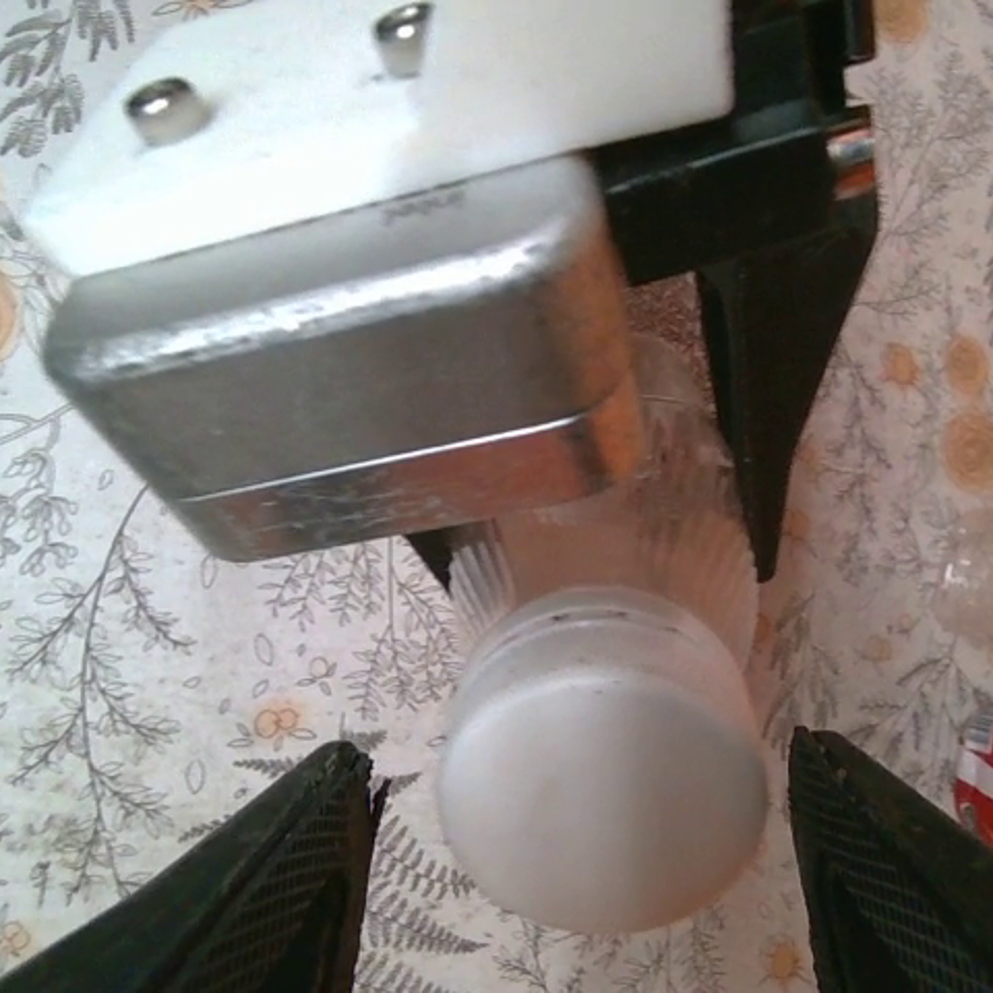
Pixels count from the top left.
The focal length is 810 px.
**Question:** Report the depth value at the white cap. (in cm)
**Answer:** about 9.0 centimeters

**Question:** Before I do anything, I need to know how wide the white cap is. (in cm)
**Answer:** about 3.7 centimeters

